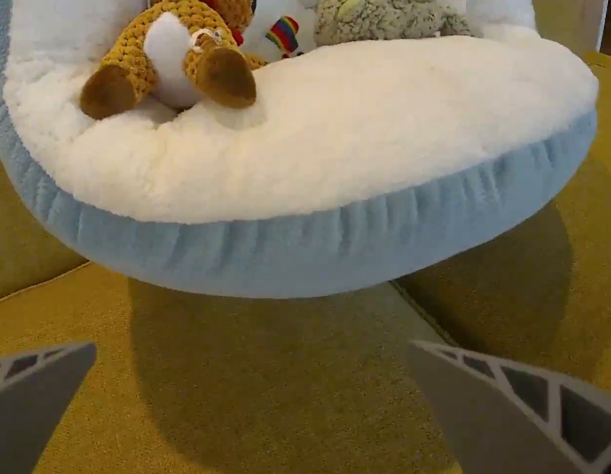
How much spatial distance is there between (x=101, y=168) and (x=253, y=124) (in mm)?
75

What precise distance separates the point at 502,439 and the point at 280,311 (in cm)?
30.2

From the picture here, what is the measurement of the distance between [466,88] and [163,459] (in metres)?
0.290

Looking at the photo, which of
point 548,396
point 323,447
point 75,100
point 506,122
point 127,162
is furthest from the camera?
point 323,447

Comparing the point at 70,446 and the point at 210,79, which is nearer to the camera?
the point at 210,79

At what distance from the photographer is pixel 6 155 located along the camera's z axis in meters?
0.232

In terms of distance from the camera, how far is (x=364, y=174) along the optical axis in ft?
0.749

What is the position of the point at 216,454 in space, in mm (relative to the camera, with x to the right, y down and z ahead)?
(-53, 137, 293)

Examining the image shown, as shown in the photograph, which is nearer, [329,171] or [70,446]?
[329,171]

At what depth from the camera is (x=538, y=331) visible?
371 mm

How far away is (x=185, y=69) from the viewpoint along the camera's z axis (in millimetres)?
242

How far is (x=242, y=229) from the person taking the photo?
0.709ft

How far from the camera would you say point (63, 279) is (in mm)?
468

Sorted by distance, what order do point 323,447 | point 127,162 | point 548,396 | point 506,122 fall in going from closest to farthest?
point 548,396, point 127,162, point 506,122, point 323,447

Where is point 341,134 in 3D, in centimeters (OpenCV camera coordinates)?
(1.9, -4.9, 23.1)

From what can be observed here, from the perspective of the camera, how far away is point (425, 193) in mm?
244

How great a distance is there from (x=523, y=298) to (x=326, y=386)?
7.14 inches

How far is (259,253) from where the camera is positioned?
0.748 feet

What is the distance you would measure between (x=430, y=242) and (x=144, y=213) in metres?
0.150

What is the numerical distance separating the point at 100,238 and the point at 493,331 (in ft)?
1.015

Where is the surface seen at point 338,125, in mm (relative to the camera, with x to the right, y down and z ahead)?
(18, -54, 233)

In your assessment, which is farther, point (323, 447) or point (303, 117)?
point (323, 447)

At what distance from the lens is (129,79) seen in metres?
0.237
